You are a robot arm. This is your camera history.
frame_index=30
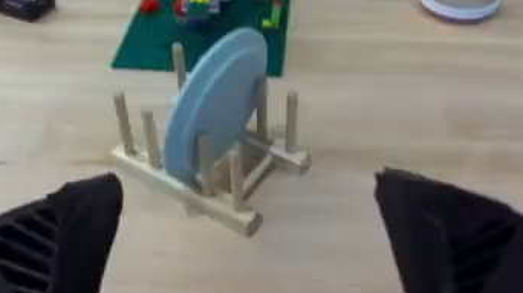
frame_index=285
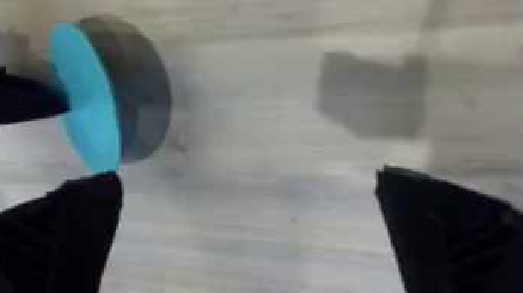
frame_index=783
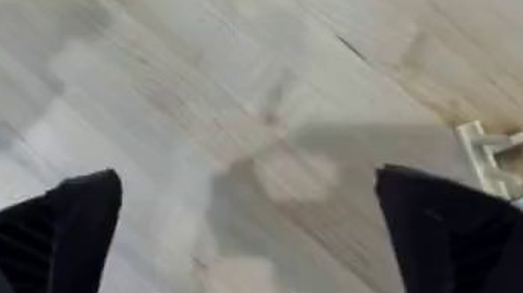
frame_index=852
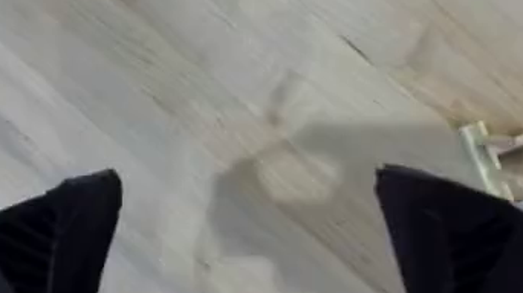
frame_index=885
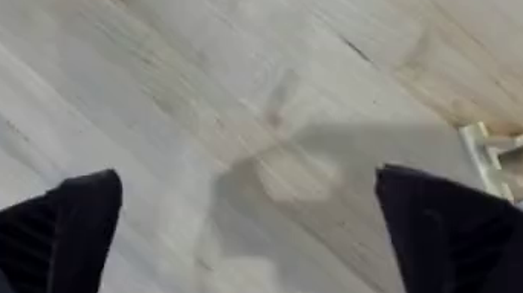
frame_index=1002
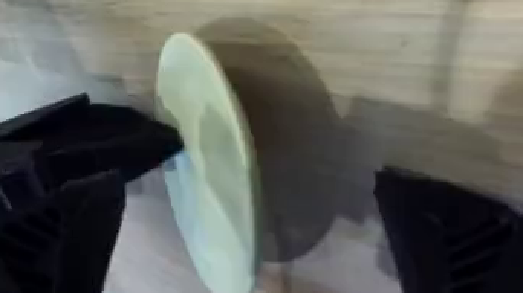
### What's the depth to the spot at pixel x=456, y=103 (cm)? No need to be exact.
about 18 centimetres

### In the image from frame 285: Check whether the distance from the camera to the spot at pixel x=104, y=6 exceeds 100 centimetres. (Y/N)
N

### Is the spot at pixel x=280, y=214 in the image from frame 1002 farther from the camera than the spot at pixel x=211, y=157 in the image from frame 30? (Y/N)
N

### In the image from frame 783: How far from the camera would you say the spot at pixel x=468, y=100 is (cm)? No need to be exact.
about 44 centimetres

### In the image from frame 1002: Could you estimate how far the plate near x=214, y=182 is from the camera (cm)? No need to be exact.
about 23 centimetres

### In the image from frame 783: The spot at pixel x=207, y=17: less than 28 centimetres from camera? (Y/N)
N

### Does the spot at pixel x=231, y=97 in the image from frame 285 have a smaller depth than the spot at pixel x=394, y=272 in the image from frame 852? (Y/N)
Y

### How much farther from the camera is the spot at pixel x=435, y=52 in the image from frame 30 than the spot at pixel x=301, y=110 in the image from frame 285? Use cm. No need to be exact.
17 centimetres

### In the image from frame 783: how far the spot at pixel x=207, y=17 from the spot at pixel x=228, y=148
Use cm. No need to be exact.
about 11 centimetres

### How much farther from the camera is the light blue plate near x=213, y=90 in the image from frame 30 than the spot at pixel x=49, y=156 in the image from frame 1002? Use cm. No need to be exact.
11 centimetres

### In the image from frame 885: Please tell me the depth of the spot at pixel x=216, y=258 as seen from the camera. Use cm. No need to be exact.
about 45 centimetres

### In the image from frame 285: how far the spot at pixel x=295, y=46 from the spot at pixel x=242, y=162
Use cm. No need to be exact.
about 9 centimetres

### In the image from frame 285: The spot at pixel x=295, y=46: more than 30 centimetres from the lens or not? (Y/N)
Y

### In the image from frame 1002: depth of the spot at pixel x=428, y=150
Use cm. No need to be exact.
about 19 centimetres

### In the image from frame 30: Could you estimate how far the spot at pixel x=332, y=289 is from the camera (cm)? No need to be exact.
about 36 centimetres

